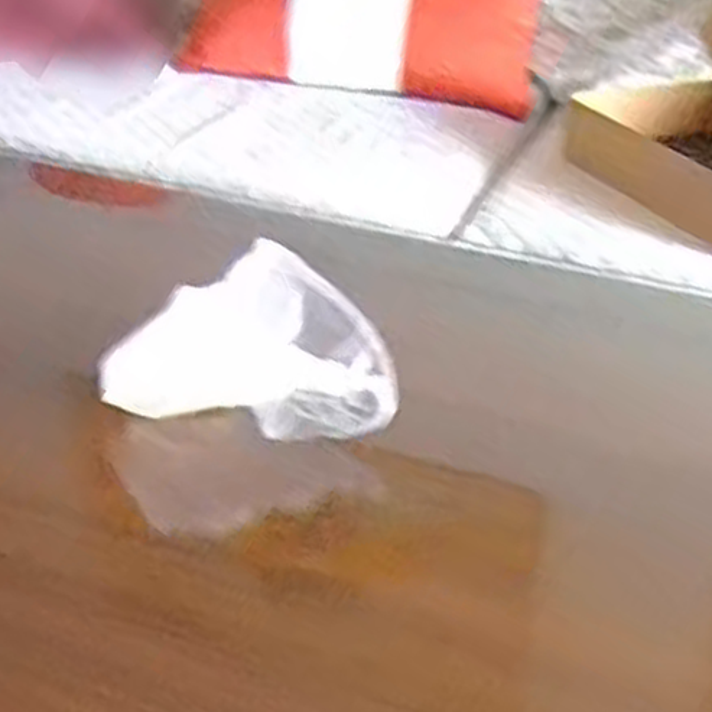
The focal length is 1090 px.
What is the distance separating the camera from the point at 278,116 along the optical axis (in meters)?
1.575

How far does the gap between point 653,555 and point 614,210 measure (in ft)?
2.037

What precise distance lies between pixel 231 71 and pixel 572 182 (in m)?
0.602

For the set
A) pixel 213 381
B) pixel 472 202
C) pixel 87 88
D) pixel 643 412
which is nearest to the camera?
pixel 213 381

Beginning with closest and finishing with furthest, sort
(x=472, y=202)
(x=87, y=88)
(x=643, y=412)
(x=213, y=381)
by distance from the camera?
(x=213, y=381)
(x=643, y=412)
(x=472, y=202)
(x=87, y=88)

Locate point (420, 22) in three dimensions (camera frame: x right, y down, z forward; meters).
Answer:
(0.099, -0.508, 1.670)

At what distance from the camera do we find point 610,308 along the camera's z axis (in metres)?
0.897

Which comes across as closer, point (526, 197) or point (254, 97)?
point (526, 197)

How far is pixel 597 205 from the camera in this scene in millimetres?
1385

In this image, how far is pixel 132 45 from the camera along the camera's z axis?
1880 millimetres

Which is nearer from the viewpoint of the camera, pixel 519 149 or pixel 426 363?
pixel 426 363

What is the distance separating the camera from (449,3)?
1.655m

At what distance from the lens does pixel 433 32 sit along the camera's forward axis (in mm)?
1667

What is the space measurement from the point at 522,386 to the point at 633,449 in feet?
0.347

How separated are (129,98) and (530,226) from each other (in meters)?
0.611

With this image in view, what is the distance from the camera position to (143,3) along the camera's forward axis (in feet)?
6.109

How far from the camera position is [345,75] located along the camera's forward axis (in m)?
1.700

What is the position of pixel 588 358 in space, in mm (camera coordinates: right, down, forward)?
(194, 2, 904)

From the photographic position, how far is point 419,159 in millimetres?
1488

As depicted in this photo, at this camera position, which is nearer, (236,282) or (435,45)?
(236,282)

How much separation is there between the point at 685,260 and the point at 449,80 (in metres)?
0.561

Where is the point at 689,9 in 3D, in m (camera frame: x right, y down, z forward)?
(0.502, -0.522, 1.640)

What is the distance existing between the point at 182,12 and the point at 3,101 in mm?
501
